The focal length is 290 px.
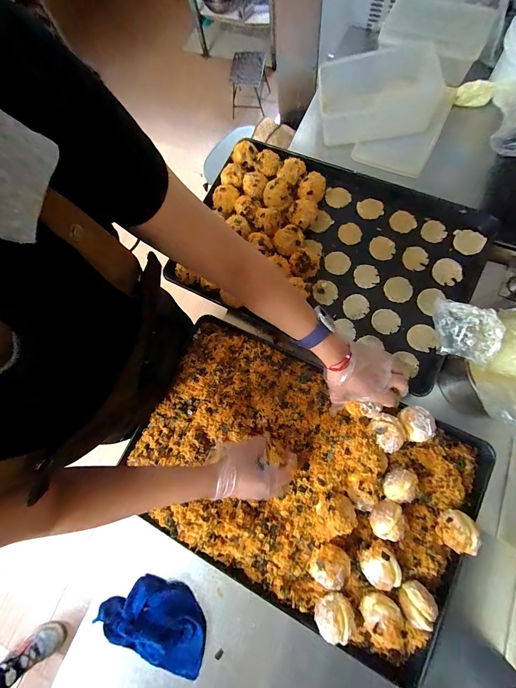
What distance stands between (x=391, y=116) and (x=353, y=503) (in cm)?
93.0

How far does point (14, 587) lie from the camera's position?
4.569ft

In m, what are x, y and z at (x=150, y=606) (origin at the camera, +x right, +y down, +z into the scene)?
(-0.184, 0.449, 0.497)

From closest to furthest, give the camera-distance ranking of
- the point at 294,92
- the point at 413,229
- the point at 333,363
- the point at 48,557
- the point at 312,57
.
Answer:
1. the point at 333,363
2. the point at 413,229
3. the point at 312,57
4. the point at 294,92
5. the point at 48,557

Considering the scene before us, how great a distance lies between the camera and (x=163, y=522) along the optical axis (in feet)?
1.698

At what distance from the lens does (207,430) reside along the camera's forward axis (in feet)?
1.778

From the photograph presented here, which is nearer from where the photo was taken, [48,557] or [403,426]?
[403,426]

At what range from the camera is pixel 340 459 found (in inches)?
19.66

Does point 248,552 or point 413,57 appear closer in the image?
point 248,552

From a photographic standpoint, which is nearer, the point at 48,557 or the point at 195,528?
the point at 195,528

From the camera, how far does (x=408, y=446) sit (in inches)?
20.44

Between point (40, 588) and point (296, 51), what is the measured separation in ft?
8.044

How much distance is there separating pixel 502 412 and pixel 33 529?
62.5 centimetres

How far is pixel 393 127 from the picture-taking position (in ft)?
2.572

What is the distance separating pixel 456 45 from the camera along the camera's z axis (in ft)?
2.177

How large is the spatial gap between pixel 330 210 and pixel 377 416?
46.0 centimetres

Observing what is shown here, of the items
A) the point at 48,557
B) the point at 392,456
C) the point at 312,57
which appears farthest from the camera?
the point at 48,557

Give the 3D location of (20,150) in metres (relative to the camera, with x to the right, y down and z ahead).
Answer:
(-0.127, -0.104, 0.156)

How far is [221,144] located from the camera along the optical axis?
1.207 meters

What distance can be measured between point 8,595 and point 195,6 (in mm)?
3314

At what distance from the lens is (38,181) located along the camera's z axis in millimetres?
165

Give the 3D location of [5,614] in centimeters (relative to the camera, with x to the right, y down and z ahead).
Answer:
(-111.6, 119.3, 128.2)

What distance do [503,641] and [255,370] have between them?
584mm
